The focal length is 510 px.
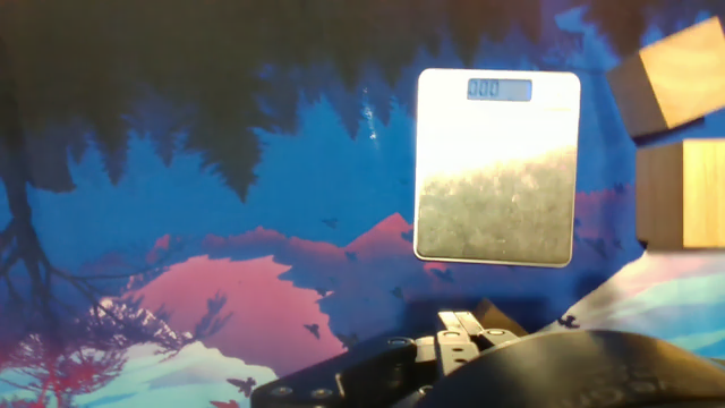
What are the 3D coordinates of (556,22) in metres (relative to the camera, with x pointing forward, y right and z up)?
(0.349, 0.127, 0.125)

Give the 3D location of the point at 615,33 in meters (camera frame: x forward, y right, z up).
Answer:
(0.348, 0.166, 0.117)

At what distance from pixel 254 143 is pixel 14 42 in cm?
18.5

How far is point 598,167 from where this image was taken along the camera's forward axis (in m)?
0.35

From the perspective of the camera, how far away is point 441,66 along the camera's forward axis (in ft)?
1.16

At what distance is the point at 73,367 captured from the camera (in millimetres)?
363

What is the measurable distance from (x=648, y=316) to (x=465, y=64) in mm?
214

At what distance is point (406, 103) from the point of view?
0.35 m

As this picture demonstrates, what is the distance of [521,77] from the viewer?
34.1cm

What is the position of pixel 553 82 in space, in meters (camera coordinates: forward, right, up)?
(0.341, 0.122, 0.082)

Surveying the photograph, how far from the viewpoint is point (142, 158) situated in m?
0.36

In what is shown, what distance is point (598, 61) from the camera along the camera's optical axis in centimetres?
34.9

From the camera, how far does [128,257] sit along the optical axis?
0.36 m

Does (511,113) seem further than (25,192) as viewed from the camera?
No

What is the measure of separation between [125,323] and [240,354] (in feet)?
0.28

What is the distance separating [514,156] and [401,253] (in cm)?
10.0

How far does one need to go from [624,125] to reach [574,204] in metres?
0.06

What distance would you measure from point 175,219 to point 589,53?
0.31m

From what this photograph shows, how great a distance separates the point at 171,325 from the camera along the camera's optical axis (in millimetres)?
361
